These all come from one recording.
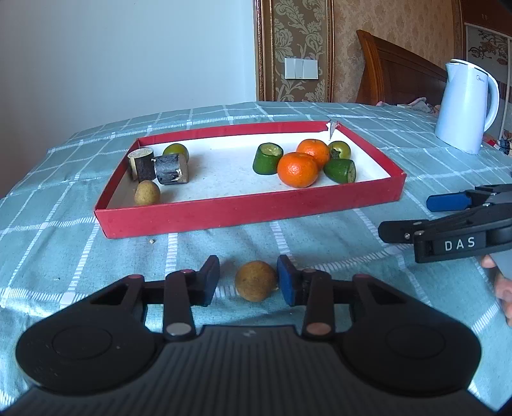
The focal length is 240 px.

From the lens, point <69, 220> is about 21.6 cm away.
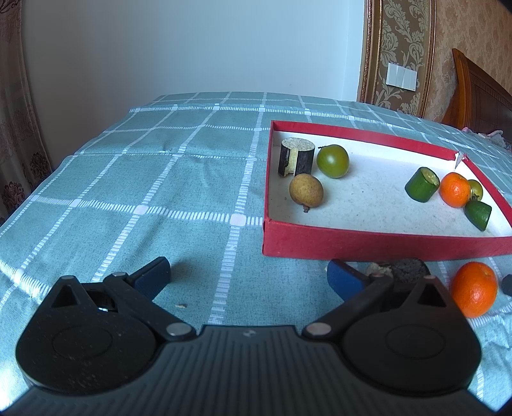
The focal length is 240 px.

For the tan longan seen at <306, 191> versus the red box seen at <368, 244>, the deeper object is the tan longan.
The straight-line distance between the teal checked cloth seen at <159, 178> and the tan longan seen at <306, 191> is 14.9 cm.
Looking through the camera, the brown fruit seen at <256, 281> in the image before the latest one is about 13.7 cm away.
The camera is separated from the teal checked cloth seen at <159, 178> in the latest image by 23.7 cm.
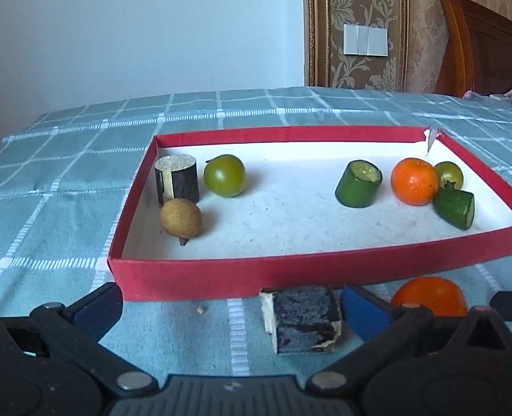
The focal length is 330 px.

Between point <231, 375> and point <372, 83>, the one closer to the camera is point <231, 375>.
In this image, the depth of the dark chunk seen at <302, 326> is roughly 13.6 cm.
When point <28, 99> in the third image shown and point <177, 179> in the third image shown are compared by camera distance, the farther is point <28, 99> in the third image shown.
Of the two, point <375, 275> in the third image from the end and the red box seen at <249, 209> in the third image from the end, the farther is the red box seen at <249, 209> in the third image from the end.
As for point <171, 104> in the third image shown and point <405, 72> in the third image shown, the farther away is point <405, 72> in the third image shown.
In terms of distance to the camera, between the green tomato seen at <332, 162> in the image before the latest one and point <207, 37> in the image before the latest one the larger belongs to point <207, 37> in the image before the latest one.
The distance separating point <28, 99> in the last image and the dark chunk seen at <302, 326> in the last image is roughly 83.5 cm.
